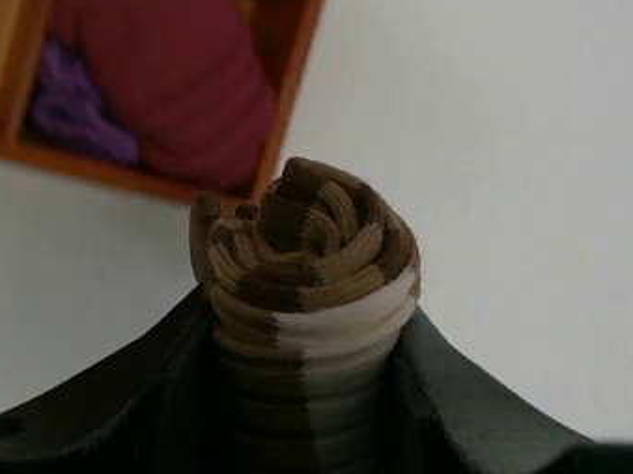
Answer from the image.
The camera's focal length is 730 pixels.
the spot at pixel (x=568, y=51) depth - 39.7 cm
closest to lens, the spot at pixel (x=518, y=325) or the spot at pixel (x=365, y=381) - The spot at pixel (x=365, y=381)
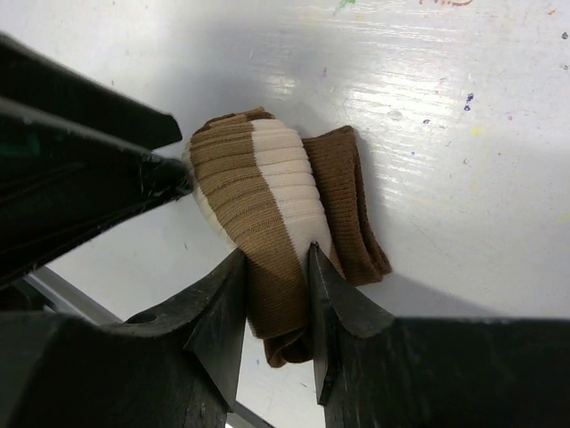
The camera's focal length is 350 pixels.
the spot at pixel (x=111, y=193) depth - 12.2 cm
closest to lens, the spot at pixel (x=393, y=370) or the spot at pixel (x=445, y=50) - The spot at pixel (x=393, y=370)
